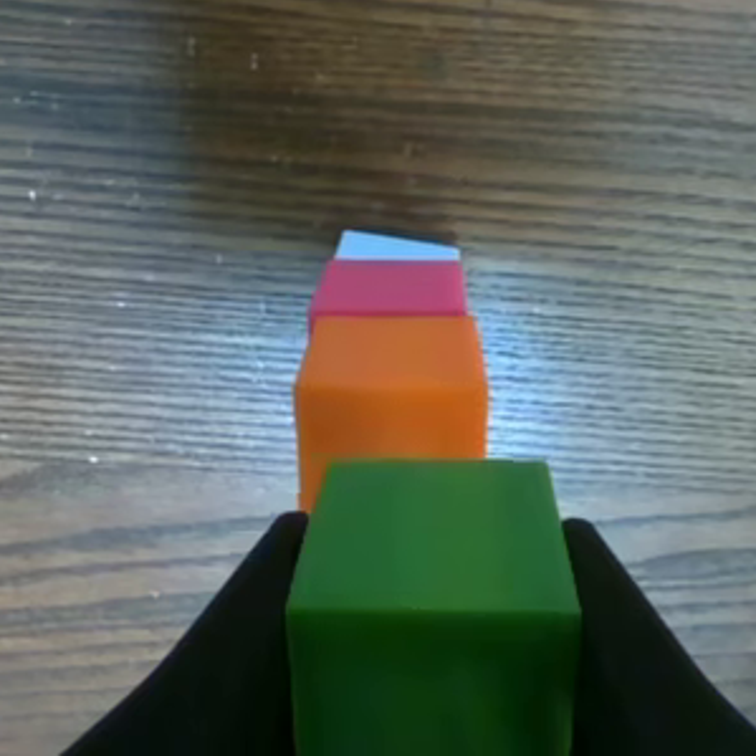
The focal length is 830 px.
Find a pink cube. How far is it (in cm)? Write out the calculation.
Pixel: (390, 289)
Edges: (315, 295), (461, 282)
Span in the image = sqrt((461 - 315)**2 + (295 - 282)**2) = 147 px
Actual span ~ 2.5 cm
Depth = focal length * actual span / span in the image = 830 * 2.5 / 147 = 14.1 cm
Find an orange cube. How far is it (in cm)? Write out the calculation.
Pixel: (390, 395)
Edges: (297, 413), (486, 413)
Span in the image = 486 - 297 = 189 px
Actual span ~ 2.5 cm
Depth = focal length * actual span / span in the image = 830 * 2.5 / 189 = 11.0 cm
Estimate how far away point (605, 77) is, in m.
0.171
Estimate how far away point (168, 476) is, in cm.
20.1
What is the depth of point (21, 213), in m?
0.179
